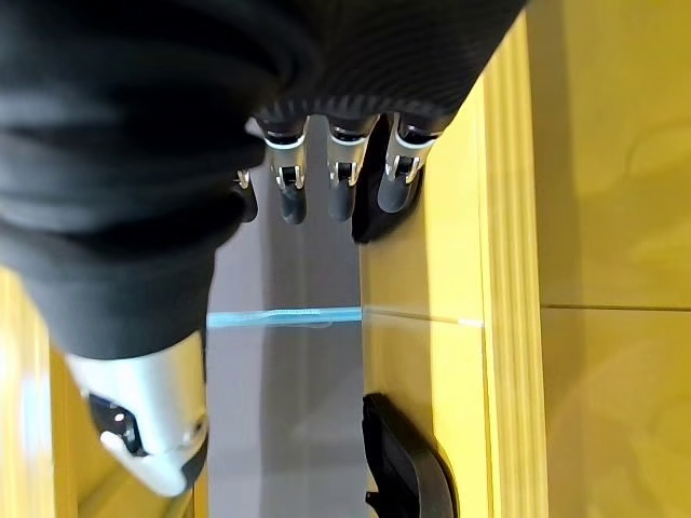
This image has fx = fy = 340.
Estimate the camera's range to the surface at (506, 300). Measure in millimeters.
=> ~228 millimeters
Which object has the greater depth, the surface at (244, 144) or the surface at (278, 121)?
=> the surface at (278, 121)
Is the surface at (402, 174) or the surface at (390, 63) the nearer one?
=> the surface at (390, 63)
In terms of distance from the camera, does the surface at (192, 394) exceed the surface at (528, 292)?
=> no
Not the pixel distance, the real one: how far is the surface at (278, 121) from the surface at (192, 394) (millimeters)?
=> ~74 millimeters
